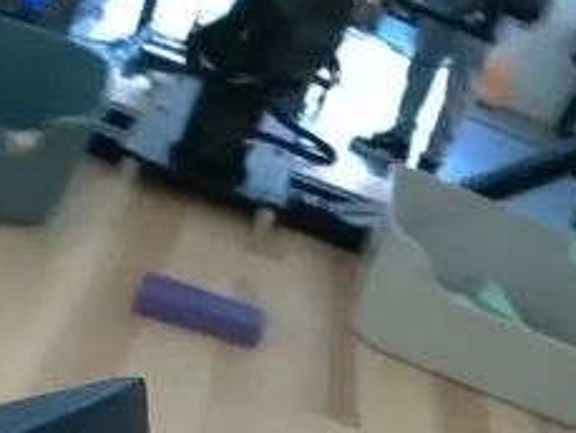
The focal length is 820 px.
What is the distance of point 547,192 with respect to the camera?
0.621 m

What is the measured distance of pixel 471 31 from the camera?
199.7cm

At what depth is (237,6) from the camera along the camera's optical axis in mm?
571

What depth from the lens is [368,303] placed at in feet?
1.713

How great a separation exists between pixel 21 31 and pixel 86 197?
11.8 cm

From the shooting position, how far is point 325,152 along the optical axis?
70.3 centimetres

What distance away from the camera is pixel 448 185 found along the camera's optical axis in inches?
23.54

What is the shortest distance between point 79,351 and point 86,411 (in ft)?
1.104

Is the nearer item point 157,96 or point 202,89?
point 202,89

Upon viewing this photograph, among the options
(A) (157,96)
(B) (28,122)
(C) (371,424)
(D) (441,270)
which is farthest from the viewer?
(A) (157,96)

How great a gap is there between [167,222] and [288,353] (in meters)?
0.143

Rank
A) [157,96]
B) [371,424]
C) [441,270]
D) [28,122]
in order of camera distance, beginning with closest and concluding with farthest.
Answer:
[371,424] → [28,122] → [441,270] → [157,96]

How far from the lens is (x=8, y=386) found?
1.220ft

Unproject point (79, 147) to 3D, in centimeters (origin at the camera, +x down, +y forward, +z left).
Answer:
(-3.9, 47.6, 12.1)

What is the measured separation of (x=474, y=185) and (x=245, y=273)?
7.82 inches

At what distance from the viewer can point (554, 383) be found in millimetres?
515

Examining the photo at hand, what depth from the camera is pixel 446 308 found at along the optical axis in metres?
0.501

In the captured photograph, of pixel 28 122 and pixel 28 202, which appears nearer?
pixel 28 202

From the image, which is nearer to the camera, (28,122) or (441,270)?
(28,122)

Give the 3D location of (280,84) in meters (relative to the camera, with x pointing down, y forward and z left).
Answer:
(-0.095, 0.598, 0.005)

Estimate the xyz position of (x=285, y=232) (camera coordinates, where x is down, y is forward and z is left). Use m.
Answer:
(0.013, 0.623, 0.002)

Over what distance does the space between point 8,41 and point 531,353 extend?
398 millimetres

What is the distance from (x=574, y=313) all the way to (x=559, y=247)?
0.052 m
